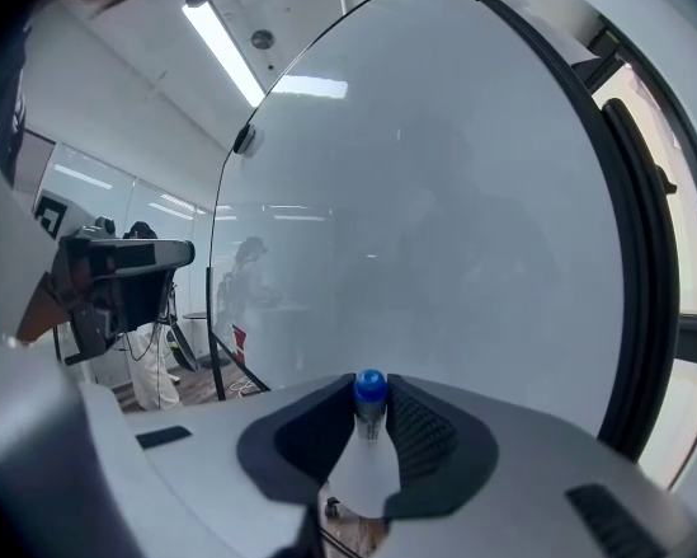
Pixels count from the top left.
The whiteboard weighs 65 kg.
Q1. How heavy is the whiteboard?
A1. The whiteboard weighs 65 kg.

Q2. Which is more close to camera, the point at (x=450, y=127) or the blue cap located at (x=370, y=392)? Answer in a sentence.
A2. Of the point at (x=450, y=127) and the blue cap located at (x=370, y=392), the shallower in depth is the blue cap located at (x=370, y=392).

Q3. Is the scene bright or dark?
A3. Bright

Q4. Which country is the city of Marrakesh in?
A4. Marrakesh is in Morocco.

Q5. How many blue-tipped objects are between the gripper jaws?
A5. Just one

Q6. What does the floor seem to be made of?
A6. The floor seems to be made of wood or wood-look planks.

